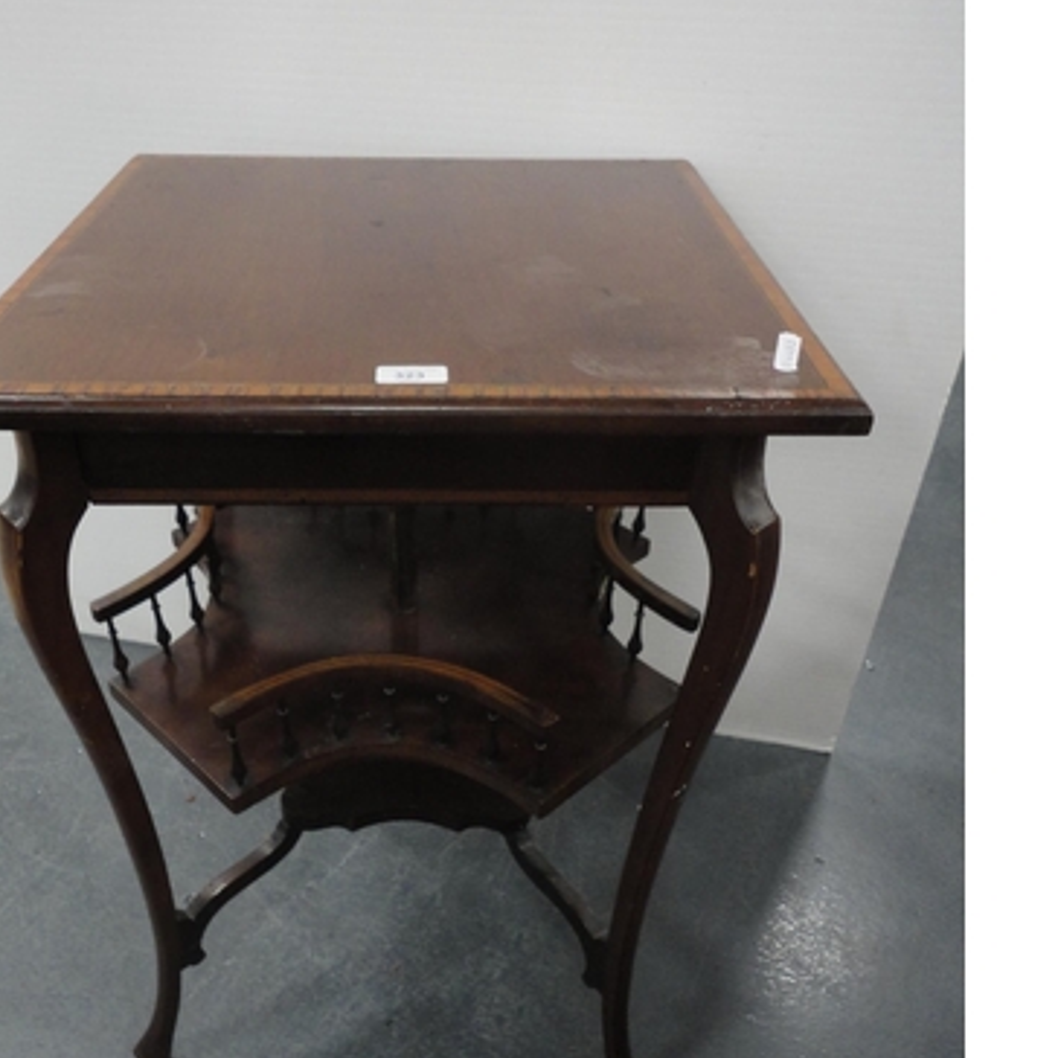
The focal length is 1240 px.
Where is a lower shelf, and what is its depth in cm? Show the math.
Position in the image: (356, 611)
Opposite edges: (111, 687), (669, 681)
Size in the image = sqrt((669 - 111)^2 + (687 - 681)^2) = 558 px
Physical size: about 37.3 cm
Distance from the camera = focal length * physical size / size in the image = 1240 * 37.3 / 558 = 82.9 cm
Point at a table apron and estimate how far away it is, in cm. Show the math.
Position in the image: (385, 469)
Opposite edges: (82, 463), (693, 469)
Size in the image = sqrt((693 - 82)^2 + (469 - 463)^2) = 611 px
Physical size: about 29.3 cm
Distance from the camera = focal length * physical size / size in the image = 1240 * 29.3 / 611 = 59.5 cm
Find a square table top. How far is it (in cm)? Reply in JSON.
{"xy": [393, 295], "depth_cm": 64.1}
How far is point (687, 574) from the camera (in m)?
1.11
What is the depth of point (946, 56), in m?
0.81
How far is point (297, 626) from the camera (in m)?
0.85
